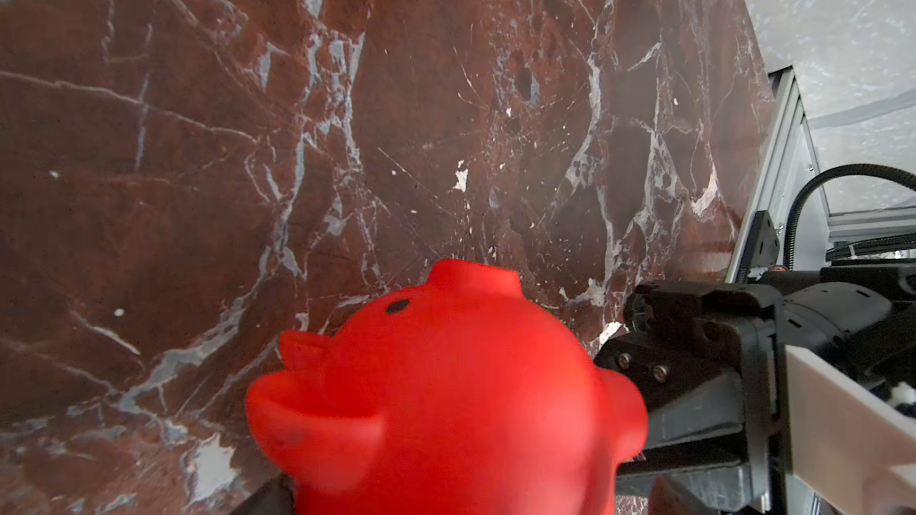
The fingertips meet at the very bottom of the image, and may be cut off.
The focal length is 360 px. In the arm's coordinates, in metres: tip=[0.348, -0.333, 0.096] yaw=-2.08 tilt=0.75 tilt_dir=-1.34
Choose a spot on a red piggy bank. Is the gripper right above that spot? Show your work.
Red piggy bank: pixel (445, 424)
Where the gripper would land: (469, 494)
Offset right in the picture ≈ -0.013 m
Offset up in the picture ≈ 0.023 m
Picture right, in the arm's axes = (cos(yaw), sin(yaw)) = (cos(-2.08), sin(-2.08)) = (-0.487, -0.873)
Picture up, in the arm's axes = (-sin(yaw), cos(yaw)) = (0.873, -0.487)
Move = offset right × picture right + offset up × picture up = -0.013 × (-0.487, -0.873) + 0.023 × (0.873, -0.487) = (0.026, 0.000) m
Goal = tip + move = (0.348, -0.333) + (0.026, 0.000) = (0.374, -0.333) m
Distance to move = √(0.026² + 0.000²) = 0.026 m
Lined up (within 0.02 m)? 0.026 ≥ 0.02, so no
